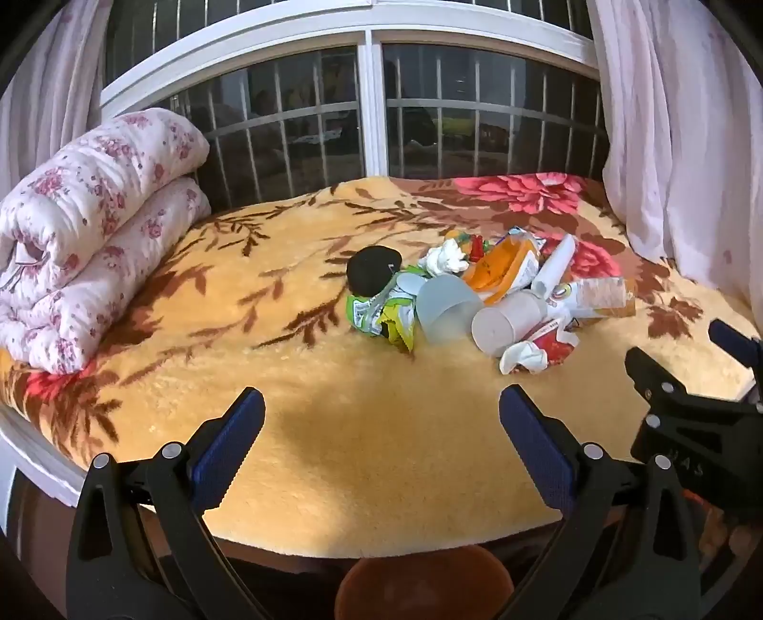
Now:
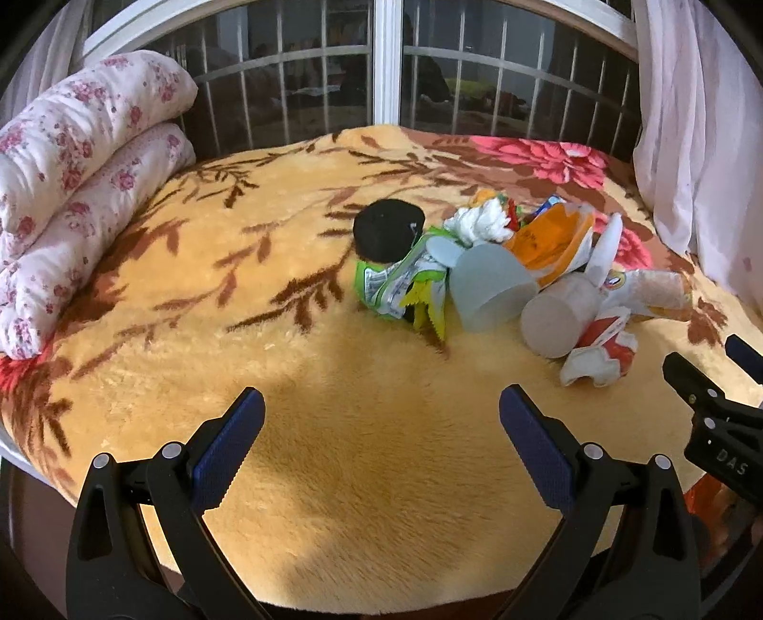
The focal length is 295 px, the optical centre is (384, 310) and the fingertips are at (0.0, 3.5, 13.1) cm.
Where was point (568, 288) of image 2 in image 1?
[512, 302]
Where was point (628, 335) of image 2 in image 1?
[569, 334]
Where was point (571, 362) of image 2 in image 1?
[506, 356]
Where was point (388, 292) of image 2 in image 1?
[369, 316]
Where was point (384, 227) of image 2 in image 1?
[369, 268]
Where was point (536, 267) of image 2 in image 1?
[486, 289]
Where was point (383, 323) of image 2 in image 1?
[368, 339]
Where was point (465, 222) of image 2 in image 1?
[431, 259]
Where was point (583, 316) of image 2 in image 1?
[520, 322]
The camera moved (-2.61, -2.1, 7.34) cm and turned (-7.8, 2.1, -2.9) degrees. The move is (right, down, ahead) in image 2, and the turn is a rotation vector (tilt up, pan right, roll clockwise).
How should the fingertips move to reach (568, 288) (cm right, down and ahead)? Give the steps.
In image 1: (512, 302)
Lens distortion: too large to triangulate
Depth by eye ≈ 18.1 cm
Right of the camera ≈ 13.2 cm
Down from the camera ≈ -1.6 cm
From the fingertips = (right, down, depth) - fingertips = (13.2, -1.6, 18.1) - (0.0, 3.5, 13.1) = (13.2, -5.1, 5.0) cm
Between the fingers? no
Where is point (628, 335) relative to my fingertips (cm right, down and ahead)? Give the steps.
In image 1: (569, 334)
Lens distortion: too large to triangulate
Depth by eye ≈ 17.0 cm
Right of the camera ≈ 19.1 cm
Down from the camera ≈ 2.0 cm
From the fingertips = (right, down, depth) - fingertips = (19.1, 2.0, 17.0) - (0.0, 3.5, 13.1) = (19.1, -1.5, 3.9) cm
Between the fingers? no
